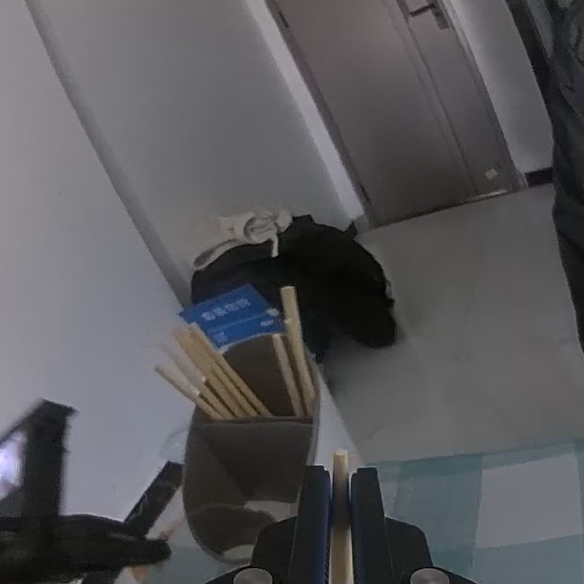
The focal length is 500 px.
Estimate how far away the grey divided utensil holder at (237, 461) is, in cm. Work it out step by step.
Physical size ≈ 12.5 cm
Edges: (216, 556), (276, 357)
Apparent size = √((276 - 216)² + (556 - 357)²) = 208 px
Distance = focal length × physical size / apparent size = 500 × 12.5 / 208 = 30.0 cm
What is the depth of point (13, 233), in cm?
98.1
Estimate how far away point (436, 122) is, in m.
2.236
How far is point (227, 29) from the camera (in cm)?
188.1
